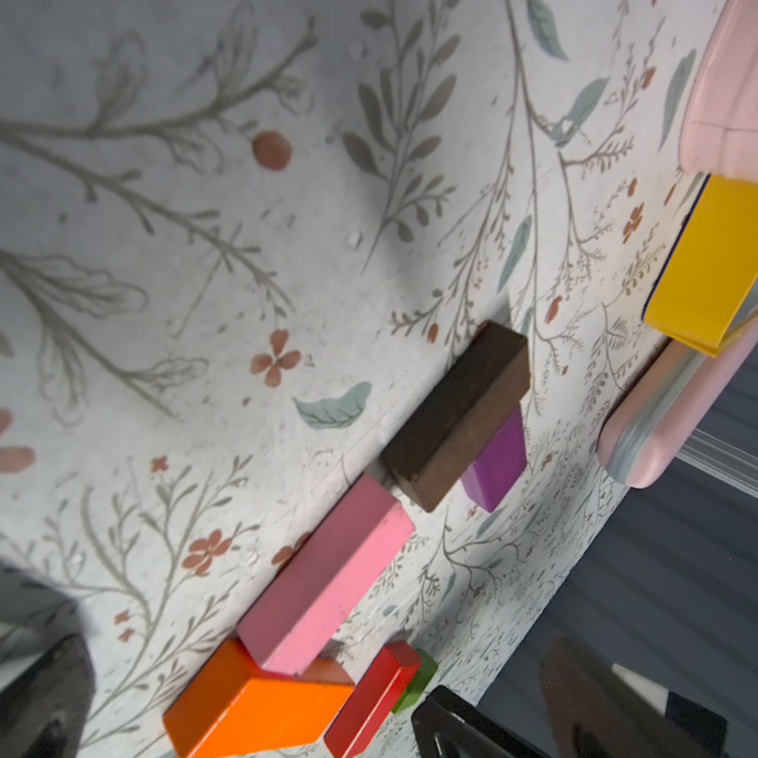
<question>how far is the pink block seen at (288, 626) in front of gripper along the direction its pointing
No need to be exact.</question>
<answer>Around 1 inch forward.</answer>
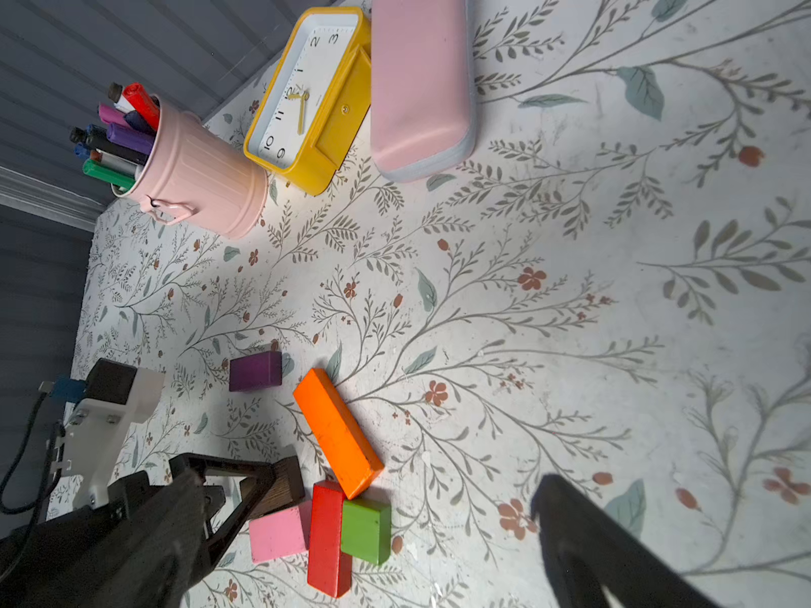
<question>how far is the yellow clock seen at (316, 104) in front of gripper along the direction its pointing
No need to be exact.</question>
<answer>Around 11 inches forward.</answer>
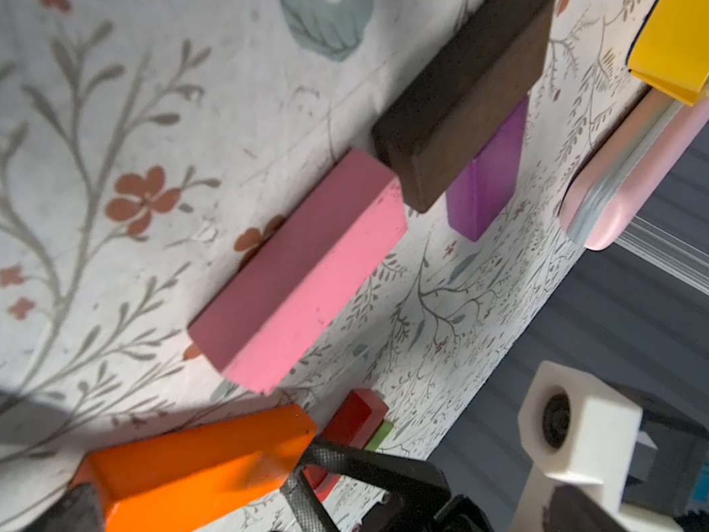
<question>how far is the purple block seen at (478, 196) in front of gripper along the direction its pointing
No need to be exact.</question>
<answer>Around 4 inches forward.</answer>
